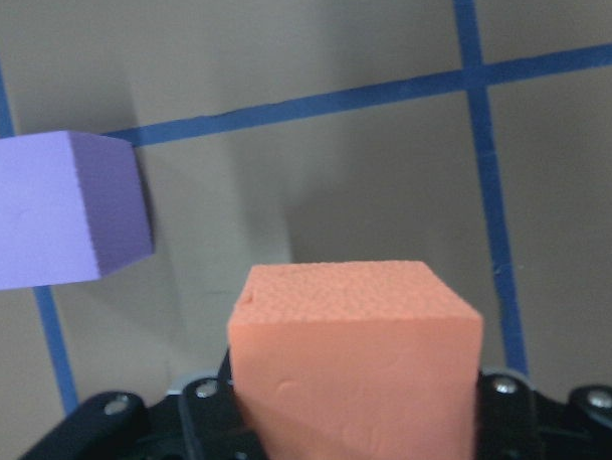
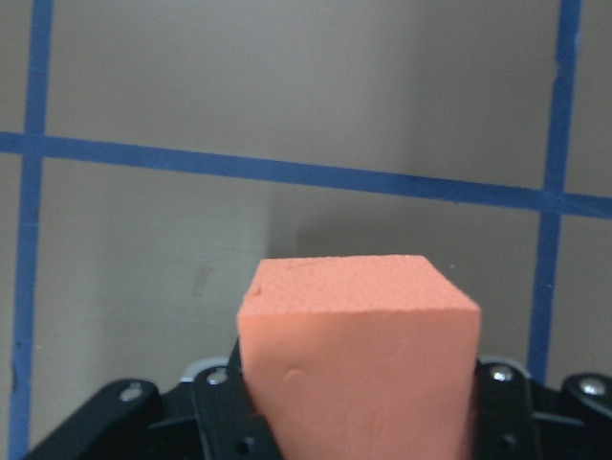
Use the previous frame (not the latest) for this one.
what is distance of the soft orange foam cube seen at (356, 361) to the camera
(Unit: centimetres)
approx. 10.3 centimeters
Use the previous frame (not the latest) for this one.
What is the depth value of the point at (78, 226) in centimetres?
approx. 18.4 centimeters
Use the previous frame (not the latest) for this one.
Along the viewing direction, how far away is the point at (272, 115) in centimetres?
approx. 23.4 centimeters
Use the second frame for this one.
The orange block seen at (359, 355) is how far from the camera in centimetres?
approx. 10.4 centimeters
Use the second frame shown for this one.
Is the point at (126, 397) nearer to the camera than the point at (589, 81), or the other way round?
the point at (126, 397)
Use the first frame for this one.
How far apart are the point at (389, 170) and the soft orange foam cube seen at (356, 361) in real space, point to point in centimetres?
approx. 14.4 centimeters
